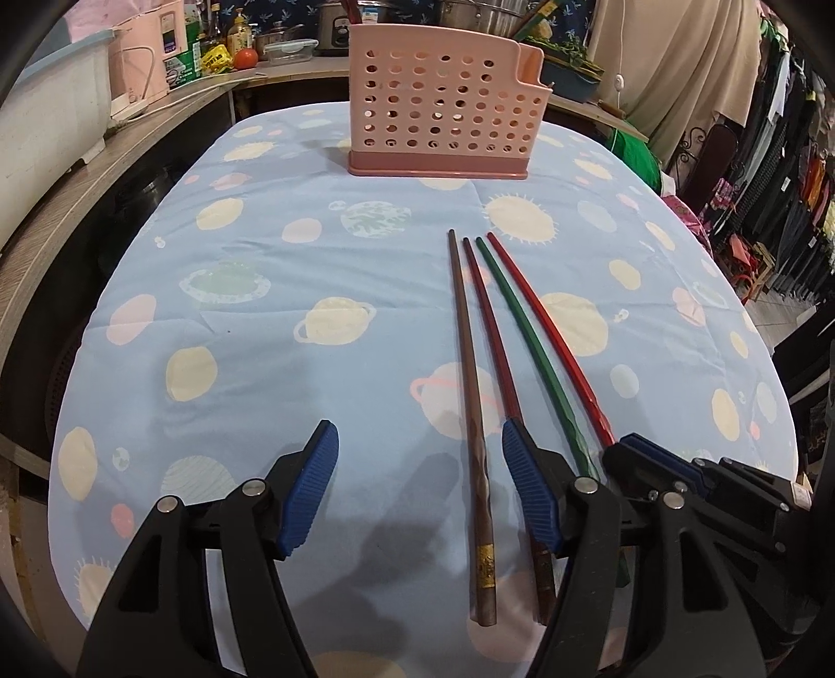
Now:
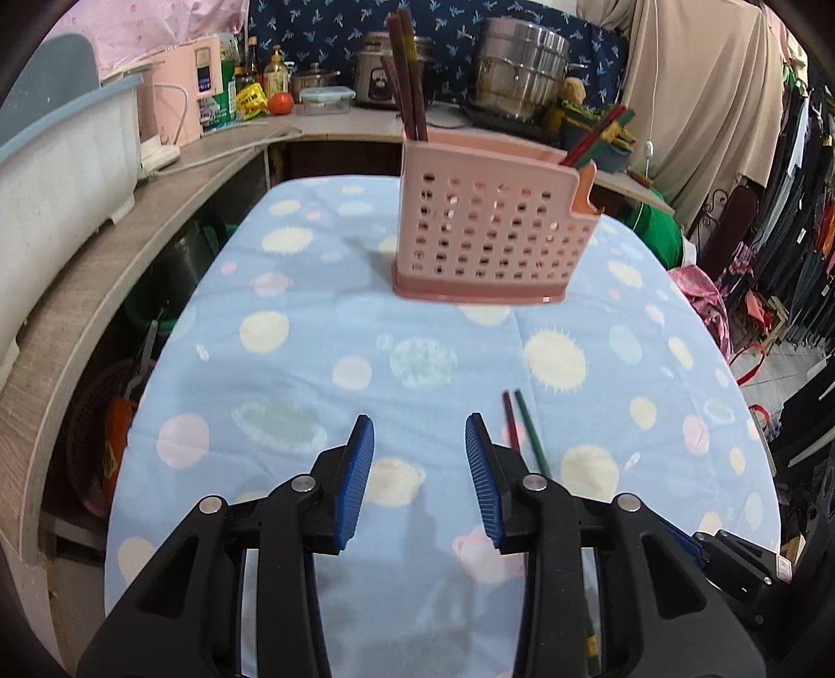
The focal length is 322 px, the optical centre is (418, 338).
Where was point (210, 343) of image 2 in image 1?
[167, 233]
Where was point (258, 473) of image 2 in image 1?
[198, 329]
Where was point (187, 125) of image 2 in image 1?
[153, 83]
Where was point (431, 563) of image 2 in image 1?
[385, 411]
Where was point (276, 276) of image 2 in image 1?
[235, 175]
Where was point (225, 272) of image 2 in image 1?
[188, 183]
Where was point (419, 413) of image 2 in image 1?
[370, 257]
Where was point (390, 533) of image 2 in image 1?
[333, 375]
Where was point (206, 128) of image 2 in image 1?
[173, 86]
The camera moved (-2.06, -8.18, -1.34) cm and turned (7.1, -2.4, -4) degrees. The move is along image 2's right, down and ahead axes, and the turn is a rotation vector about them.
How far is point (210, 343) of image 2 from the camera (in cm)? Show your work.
Match in image 1: (167, 233)
Lens distortion: too large to triangulate
Estimated depth ≈ 23.6 cm
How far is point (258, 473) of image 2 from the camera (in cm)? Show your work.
Match in image 1: (198, 329)
Lens distortion: too large to triangulate
Estimated depth ≈ 17.7 cm
